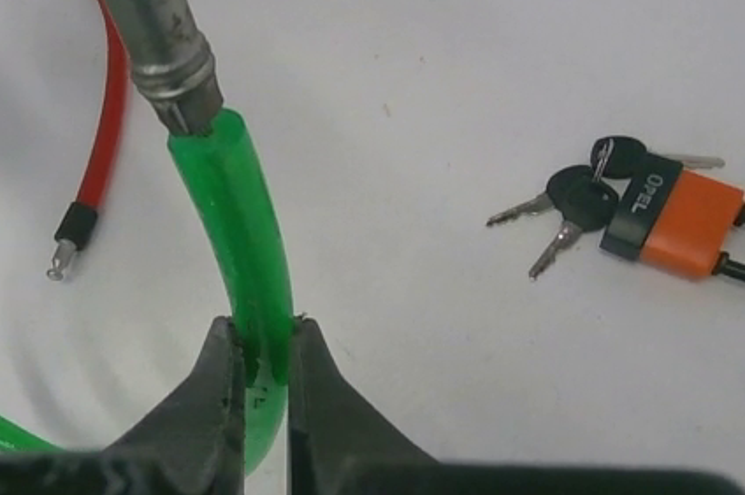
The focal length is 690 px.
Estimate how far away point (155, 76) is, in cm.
9.5
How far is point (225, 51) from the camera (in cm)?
44.5
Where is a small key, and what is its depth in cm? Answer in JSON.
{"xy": [587, 208], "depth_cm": 30.4}
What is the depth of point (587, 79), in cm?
34.6
